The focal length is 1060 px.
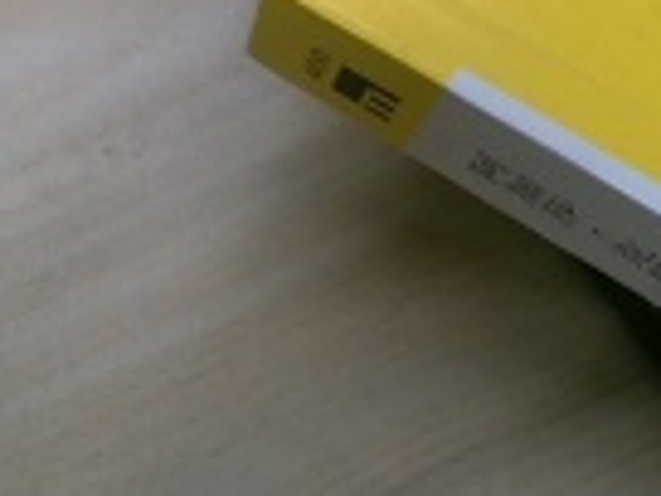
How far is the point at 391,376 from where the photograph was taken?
0.148 meters

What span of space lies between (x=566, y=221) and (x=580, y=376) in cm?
5.4

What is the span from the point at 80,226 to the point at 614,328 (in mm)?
80

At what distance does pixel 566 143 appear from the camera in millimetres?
103

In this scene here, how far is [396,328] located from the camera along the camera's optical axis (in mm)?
151

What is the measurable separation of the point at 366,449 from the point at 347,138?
4.7cm

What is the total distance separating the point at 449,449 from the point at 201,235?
4.5 centimetres

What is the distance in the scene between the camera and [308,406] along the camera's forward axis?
14.3 cm

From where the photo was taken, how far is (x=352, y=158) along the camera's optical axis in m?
0.160

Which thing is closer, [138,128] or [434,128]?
[434,128]

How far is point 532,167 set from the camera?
0.104m

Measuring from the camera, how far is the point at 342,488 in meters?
0.140

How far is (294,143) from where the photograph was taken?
0.158m

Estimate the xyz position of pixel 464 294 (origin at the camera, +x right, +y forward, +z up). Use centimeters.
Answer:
(1.9, 15.6, -0.6)

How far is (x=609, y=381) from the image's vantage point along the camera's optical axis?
0.513 ft

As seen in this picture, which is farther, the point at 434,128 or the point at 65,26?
the point at 65,26

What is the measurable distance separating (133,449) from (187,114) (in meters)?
0.050

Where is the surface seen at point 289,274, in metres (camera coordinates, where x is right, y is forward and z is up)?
(-0.006, 0.149, -0.004)

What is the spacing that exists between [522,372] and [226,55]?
0.211ft

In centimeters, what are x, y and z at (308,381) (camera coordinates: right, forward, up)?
(-0.3, 14.4, -1.8)
